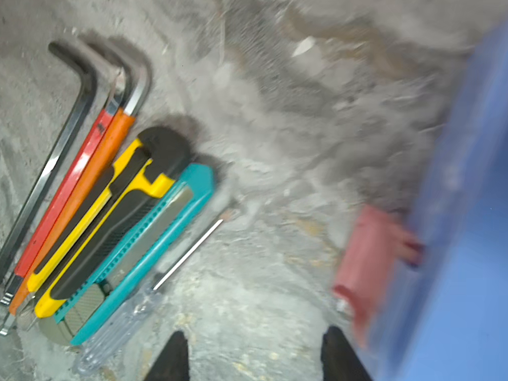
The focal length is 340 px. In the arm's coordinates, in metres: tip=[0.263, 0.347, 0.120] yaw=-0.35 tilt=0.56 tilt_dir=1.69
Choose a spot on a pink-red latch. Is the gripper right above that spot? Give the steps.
Pink-red latch: pixel (362, 263)
Where the gripper would land: (296, 254)
Gap right in the picture ≈ 0.036 m
Gap up in the picture ≈ 0.001 m
Picture right, in the arm's axes = (cos(yaw), sin(yaw)) = (cos(-0.35), sin(-0.35)) = (0.939, -0.343)
Picture up, in the arm's axes = (-sin(yaw), cos(yaw)) = (0.343, 0.939)
Move = gap right × picture right + gap up × picture up = 0.036 × (0.939, -0.343) + 0.001 × (0.343, 0.939) = (0.034, -0.011) m
Target = tip + move = (0.263, 0.347) + (0.034, -0.011) = (0.297, 0.336) m
Length of the move = √(0.034² + (-0.011)²) = 0.036 m
Lined up (within 0.02 m)? 0.036 ≥ 0.02, so no
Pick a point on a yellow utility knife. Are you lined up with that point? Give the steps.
Yellow utility knife: pixel (113, 216)
Where the gripper would land: (296, 254)
Gap right in the picture ≈ -0.105 m
Gap up in the picture ≈ 0.020 m
Picture right, in the arm's axes = (cos(yaw), sin(yaw)) = (cos(-0.35), sin(-0.35)) = (0.939, -0.343)
Picture up, in the arm's axes = (-sin(yaw), cos(yaw)) = (0.343, 0.939)
Move = gap right × picture right + gap up × picture up = -0.105 × (0.939, -0.343) + 0.020 × (0.343, 0.939) = (-0.092, 0.055) m
Target = tip + move = (0.263, 0.347) + (-0.092, 0.055) = (0.171, 0.402) m
Length of the move = √((-0.092)² + 0.055²) = 0.107 m
Lined up (within 0.02 m)? 0.107 ≥ 0.02, so no
